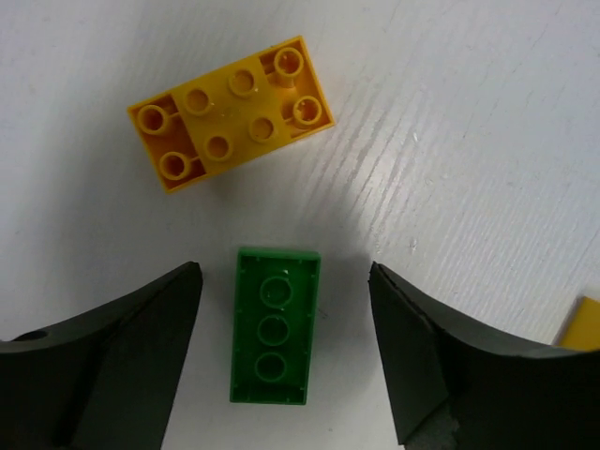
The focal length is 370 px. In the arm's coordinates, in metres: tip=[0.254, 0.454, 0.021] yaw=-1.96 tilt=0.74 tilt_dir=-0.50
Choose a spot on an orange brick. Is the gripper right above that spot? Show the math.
Orange brick: at (583, 324)
Where the gripper would land: (284, 271)
Offset right in the picture ≈ 0.131 m
Offset up in the picture ≈ -0.025 m
Picture right, in the arm's axes = (cos(yaw), sin(yaw)) = (cos(-1.96), sin(-1.96)) = (-0.379, -0.925)
Picture up, in the arm's axes = (-sin(yaw), cos(yaw)) = (0.925, -0.379)
Move = offset right × picture right + offset up × picture up = 0.131 × (-0.379, -0.925) + (-0.025) × (0.925, -0.379) = (-0.073, -0.112) m
New position = tip + move = (0.254, 0.454) + (-0.073, -0.112) = (0.181, 0.342) m
Distance to move = √((-0.073)² + (-0.112)²) = 0.134 m
Lined up (within 0.02 m)? 0.134 ≥ 0.02, so no
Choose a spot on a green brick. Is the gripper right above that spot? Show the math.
Green brick: at (274, 328)
Where the gripper would land: (284, 271)
Offset right in the picture ≈ -0.004 m
Offset up in the picture ≈ -0.022 m
Picture right, in the arm's axes = (cos(yaw), sin(yaw)) = (cos(-1.96), sin(-1.96)) = (-0.379, -0.925)
Picture up, in the arm's axes = (-sin(yaw), cos(yaw)) = (0.925, -0.379)
Move = offset right × picture right + offset up × picture up = -0.004 × (-0.379, -0.925) + (-0.022) × (0.925, -0.379) = (-0.019, 0.012) m
New position = tip + move = (0.254, 0.454) + (-0.019, 0.012) = (0.235, 0.466) m
Distance to move = √((-0.019)² + 0.012²) = 0.022 m
Lined up (within 0.02 m)? 0.022 ≥ 0.02, so no
